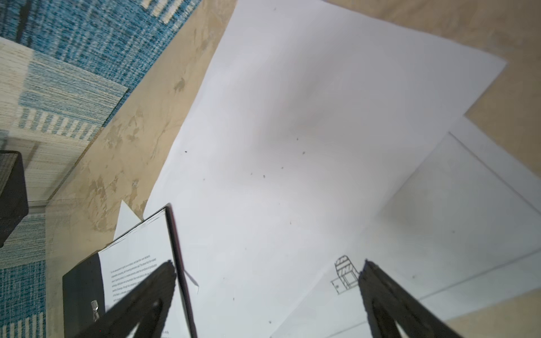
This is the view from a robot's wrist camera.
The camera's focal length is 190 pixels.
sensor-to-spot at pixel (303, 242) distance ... 145 mm
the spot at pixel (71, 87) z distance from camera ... 314 mm
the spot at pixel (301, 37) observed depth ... 155 mm
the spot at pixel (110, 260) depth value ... 307 mm
